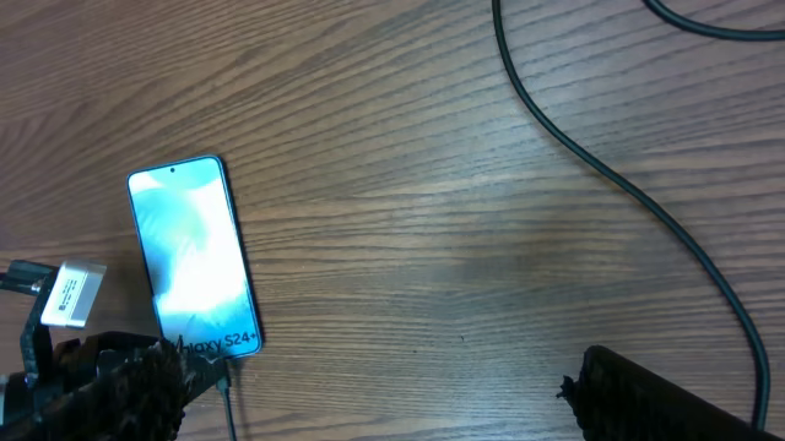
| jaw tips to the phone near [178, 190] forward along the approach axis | 23.0 centimeters. |
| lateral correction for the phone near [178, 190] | Left. |
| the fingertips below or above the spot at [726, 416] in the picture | Above. |
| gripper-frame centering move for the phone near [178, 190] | Left by 17.3 centimeters, down by 4.2 centimeters. |
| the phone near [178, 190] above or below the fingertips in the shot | Above. |
